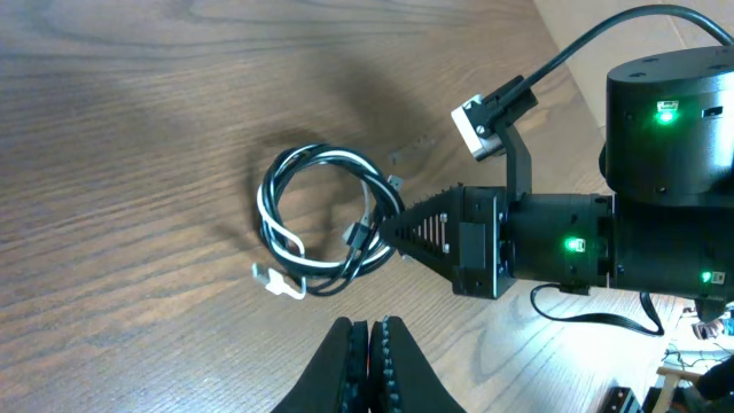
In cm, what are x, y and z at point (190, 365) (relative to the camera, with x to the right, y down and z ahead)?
(-13.0, 11.5, 26.9)

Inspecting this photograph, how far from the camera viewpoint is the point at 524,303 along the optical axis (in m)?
0.480

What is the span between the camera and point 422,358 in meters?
0.072

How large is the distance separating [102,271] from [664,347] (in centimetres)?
82.7

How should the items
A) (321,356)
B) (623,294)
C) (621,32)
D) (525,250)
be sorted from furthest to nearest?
(621,32), (623,294), (525,250), (321,356)

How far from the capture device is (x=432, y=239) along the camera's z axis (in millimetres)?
267

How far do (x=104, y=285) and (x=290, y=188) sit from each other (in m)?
0.161

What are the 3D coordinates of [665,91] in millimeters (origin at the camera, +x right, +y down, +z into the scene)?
(119, -47, 148)

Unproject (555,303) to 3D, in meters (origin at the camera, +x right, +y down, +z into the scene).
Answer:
(0.258, 0.134, 0.514)

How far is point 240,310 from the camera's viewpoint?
298mm

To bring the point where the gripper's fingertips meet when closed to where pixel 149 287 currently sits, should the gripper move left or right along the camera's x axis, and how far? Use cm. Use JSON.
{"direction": "left", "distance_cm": 15.9}

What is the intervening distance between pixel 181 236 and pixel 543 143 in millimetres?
555

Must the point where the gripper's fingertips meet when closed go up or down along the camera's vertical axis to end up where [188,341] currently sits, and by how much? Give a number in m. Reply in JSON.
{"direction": "down", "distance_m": 0.065}

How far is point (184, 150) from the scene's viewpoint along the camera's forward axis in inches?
12.12

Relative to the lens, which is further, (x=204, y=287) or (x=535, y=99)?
(x=204, y=287)

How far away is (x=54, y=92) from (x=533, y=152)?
587mm

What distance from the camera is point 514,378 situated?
0.435m

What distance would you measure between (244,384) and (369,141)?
266 millimetres

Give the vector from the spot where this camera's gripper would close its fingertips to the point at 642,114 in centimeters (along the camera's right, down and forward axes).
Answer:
(11.7, -7.3, 6.1)

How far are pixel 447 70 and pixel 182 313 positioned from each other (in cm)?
44.9

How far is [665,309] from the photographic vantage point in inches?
26.67

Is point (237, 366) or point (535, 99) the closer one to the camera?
point (535, 99)

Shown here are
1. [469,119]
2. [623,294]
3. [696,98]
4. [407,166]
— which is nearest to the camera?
[696,98]

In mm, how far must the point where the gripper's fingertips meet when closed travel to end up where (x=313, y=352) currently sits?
247

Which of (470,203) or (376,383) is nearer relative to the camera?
(376,383)

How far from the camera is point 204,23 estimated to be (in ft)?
1.146

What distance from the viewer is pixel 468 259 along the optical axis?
0.218 metres
